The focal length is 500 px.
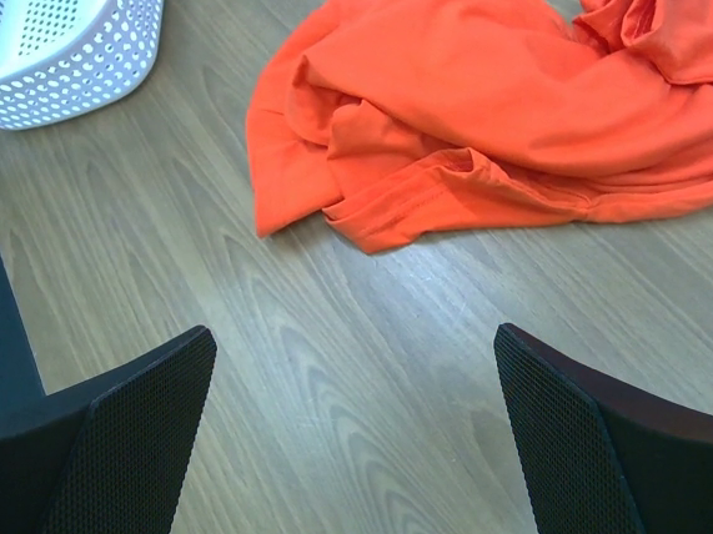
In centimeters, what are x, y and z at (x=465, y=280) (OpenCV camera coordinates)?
(6.9, 0.8, 31.4)

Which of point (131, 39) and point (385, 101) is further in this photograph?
point (131, 39)

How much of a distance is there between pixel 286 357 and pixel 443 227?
0.444 feet

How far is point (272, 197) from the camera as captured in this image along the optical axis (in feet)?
1.120

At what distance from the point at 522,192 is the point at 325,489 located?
213 mm

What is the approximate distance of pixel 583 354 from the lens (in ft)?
0.917

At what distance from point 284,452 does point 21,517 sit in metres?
0.254

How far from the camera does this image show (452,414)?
0.289m

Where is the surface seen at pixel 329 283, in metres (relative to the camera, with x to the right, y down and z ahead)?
(-0.019, 0.012, 0.341)

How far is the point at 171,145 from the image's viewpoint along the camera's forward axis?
427mm

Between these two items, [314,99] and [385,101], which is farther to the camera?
[314,99]

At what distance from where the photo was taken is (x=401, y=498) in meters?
0.282

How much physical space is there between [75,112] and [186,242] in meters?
0.188

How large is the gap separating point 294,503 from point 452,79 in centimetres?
27.2

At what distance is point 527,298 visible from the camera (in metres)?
0.299

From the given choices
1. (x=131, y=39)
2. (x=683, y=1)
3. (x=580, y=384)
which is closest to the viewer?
(x=580, y=384)

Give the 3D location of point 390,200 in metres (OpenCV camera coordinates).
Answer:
(0.022, -0.044, 0.325)

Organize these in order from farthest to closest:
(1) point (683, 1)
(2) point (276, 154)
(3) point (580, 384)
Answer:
(2) point (276, 154) → (1) point (683, 1) → (3) point (580, 384)

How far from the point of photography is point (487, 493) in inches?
10.65

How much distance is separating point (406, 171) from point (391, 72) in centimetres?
6.1

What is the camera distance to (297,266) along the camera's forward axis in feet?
1.156

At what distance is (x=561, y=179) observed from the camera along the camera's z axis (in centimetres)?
29.7
